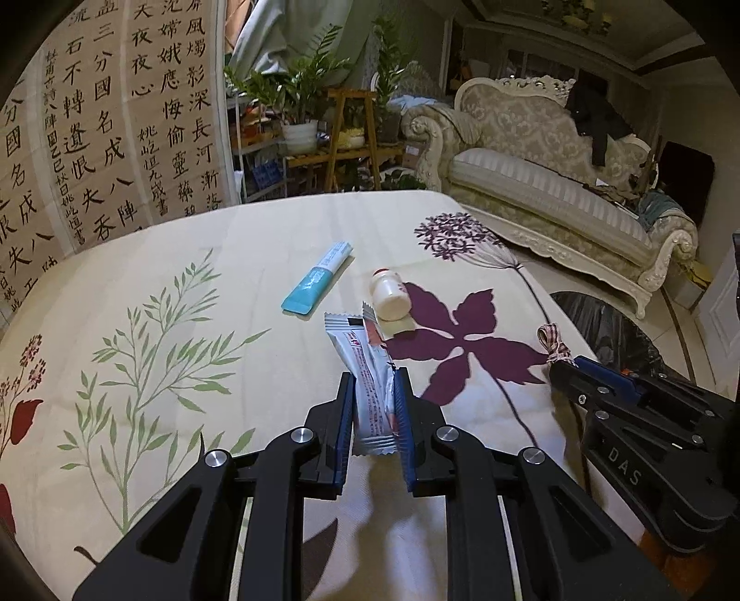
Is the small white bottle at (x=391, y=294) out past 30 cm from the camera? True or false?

false

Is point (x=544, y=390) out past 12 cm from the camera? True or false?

true

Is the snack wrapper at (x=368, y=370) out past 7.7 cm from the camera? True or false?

true

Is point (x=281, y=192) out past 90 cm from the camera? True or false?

true

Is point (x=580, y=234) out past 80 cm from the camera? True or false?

true

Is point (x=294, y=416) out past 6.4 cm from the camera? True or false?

true

